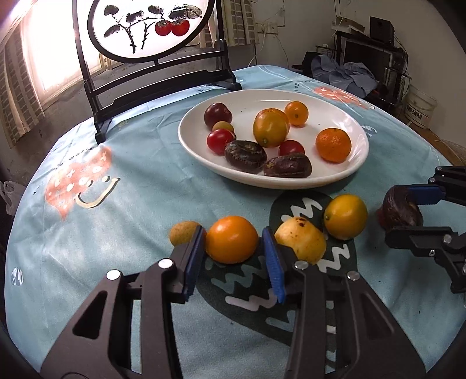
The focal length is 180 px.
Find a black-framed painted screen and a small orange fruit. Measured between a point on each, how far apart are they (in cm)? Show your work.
Black-framed painted screen: at (151, 58), depth ≈ 30.6 cm
Small orange fruit: at (231, 239), depth ≈ 11.3 cm
Gap across the image ≈ 37.5 cm
Depth gap = 30.6 - 11.3 = 19.3 cm
Total distance = sqrt(gap across the image^2 + depth gap^2) = sqrt(37.5^2 + 19.3^2) = 42.2 cm
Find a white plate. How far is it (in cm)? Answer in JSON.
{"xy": [344, 172], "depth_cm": 13.6}
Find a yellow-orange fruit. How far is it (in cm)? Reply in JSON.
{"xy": [345, 216], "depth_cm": 11.4}
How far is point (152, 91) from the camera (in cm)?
35.5
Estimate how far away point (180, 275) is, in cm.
7.3
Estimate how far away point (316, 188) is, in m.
0.169
